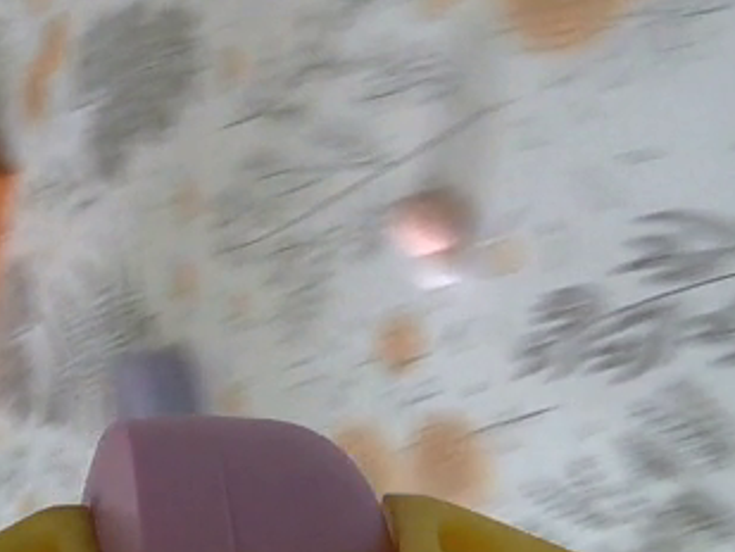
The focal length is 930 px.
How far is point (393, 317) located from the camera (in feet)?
0.954

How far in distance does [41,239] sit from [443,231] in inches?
12.72

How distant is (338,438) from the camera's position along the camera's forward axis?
1.031 ft

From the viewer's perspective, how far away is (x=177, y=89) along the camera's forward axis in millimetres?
384

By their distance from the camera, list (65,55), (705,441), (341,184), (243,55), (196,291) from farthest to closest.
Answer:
(65,55)
(196,291)
(243,55)
(341,184)
(705,441)

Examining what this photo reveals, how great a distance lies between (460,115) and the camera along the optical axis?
26.4 cm

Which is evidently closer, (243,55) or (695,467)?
(695,467)

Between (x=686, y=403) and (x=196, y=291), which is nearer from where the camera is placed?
(x=686, y=403)

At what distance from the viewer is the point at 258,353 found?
1.145 feet

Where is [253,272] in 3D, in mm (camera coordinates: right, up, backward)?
(-43, 1, -347)

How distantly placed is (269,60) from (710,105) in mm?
167

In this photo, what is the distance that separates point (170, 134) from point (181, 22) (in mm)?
48

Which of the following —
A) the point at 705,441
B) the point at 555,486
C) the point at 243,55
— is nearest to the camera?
the point at 705,441

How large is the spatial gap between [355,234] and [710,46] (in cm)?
12.7

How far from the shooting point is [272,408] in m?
0.342

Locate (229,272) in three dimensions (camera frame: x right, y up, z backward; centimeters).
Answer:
(-5.4, 0.1, -36.0)

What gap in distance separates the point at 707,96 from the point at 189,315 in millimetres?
236

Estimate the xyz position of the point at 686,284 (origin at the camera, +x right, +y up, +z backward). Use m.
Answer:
(0.069, -0.001, -0.217)

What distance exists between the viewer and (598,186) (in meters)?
0.233

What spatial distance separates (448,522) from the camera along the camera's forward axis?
0.087 meters

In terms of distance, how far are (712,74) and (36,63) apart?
0.402 m

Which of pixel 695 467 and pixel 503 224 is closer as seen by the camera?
pixel 695 467

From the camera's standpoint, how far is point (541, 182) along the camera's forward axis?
0.802 feet
